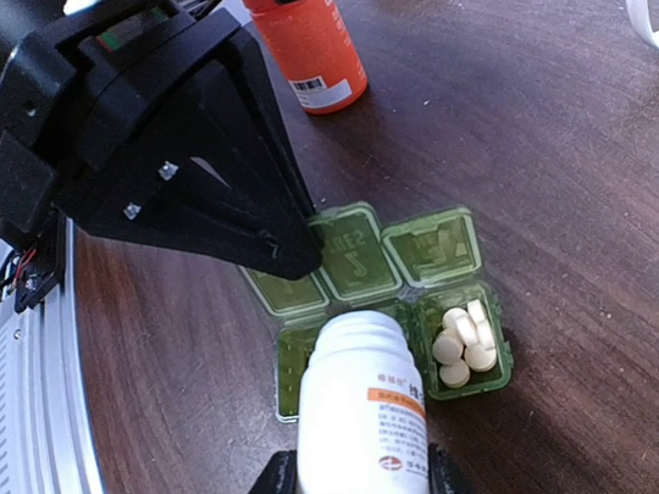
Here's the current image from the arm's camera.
The 3D distance between the spot at [424, 482] and the spot at [7, 390] comes to 345 millimetres.
The spot at [459, 238] sits 127 millimetres from the camera.
From the spot at [601, 55] to the spot at [459, 238] it is 209 millimetres.
The distance separating the spot at [266, 154] and the spot at [643, 378] is roughly 154 millimetres.
From the lens, the spot at [424, 482] is about 75 millimetres away.
The photo places the spot at [643, 378] at a depth of 116 millimetres.
The spot at [7, 390] has a depth from the camera of 256 millimetres.
